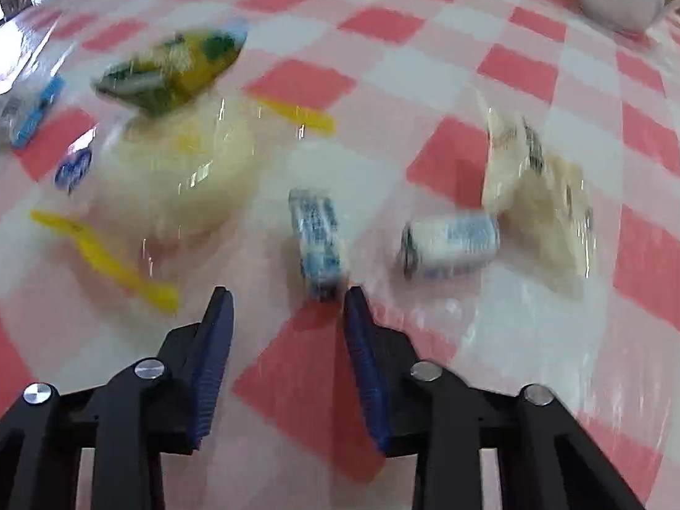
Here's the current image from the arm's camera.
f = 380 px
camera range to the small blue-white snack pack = 13 cm
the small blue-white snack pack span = 4 cm
